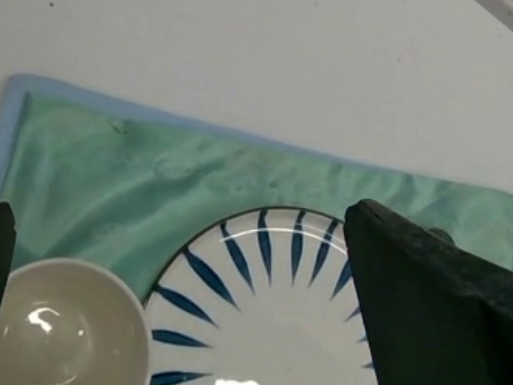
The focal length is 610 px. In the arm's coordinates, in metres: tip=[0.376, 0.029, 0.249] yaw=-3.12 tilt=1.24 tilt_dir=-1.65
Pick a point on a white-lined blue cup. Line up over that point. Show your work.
White-lined blue cup: pixel (65, 378)
Going straight down, the gripper lands at: (104, 278)
Offset right in the picture ≈ -0.009 m
Offset up in the picture ≈ -0.044 m
Picture right, in the arm's axes = (cos(yaw), sin(yaw)) = (cos(-3.12), sin(-3.12)) = (-1.000, -0.022)
Picture up, in the arm's axes = (-sin(yaw), cos(yaw)) = (0.022, -1.000)
Move = offset right · picture right + offset up · picture up = -0.009 · (-1.000, -0.022) + (-0.044) · (0.022, -1.000) = (0.008, 0.044) m
New position = tip + move = (0.376, 0.029) + (0.008, 0.044) = (0.384, 0.073) m
Length of the move = √(0.008² + 0.044²) = 0.045 m
Lined up before the move (within 0.02 m)? 0.045 ≥ 0.02, so no
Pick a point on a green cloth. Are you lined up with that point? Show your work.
Green cloth: pixel (110, 191)
Going straight down, the gripper lands at: (104, 278)
Offset right in the picture ≈ 0.012 m
Offset up in the picture ≈ 0.063 m
Picture right, in the arm's axes = (cos(yaw), sin(yaw)) = (cos(-3.12), sin(-3.12)) = (-1.000, -0.022)
Picture up, in the arm's axes = (-sin(yaw), cos(yaw)) = (0.022, -1.000)
Move = offset right · picture right + offset up · picture up = 0.012 · (-1.000, -0.022) + 0.063 · (0.022, -1.000) = (-0.011, -0.063) m
New position = tip + move = (0.376, 0.029) + (-0.011, -0.063) = (0.365, -0.034) m
Length of the move = √((-0.011)² + (-0.063)²) = 0.064 m
Lined up (within 0.02 m)? 0.064 ≥ 0.02, so no
